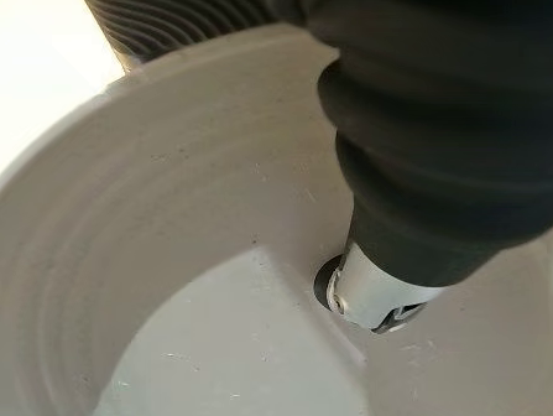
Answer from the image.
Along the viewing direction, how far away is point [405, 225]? 2.7 inches.
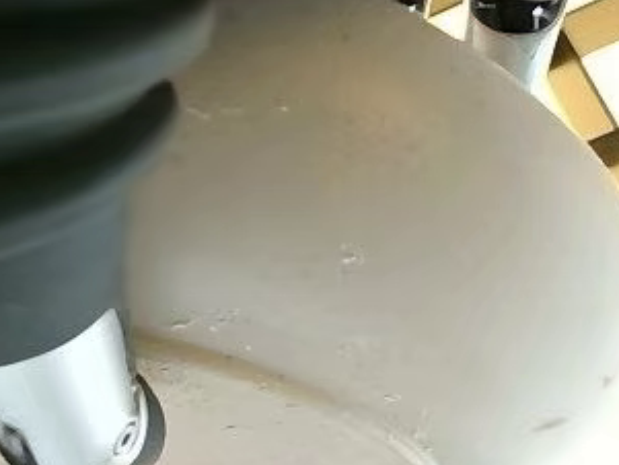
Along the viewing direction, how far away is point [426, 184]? 3.6 inches.
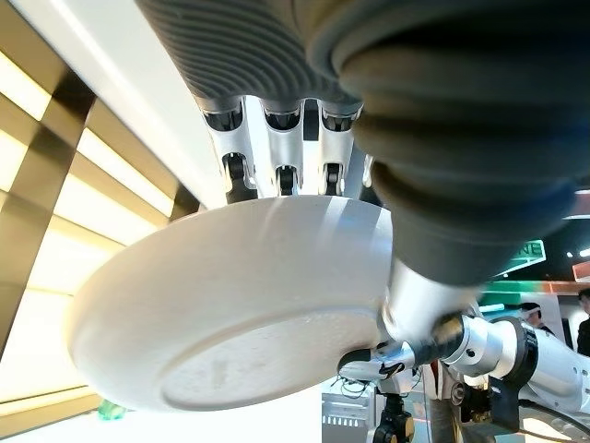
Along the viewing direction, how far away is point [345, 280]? 4.8 inches.
